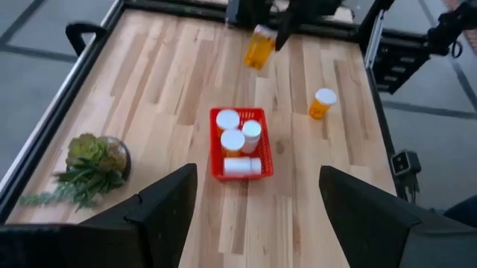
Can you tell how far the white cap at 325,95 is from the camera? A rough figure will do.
542 millimetres
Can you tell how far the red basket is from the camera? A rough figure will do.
509 millimetres
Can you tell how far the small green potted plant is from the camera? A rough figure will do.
375 millimetres
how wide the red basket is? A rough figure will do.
114 millimetres
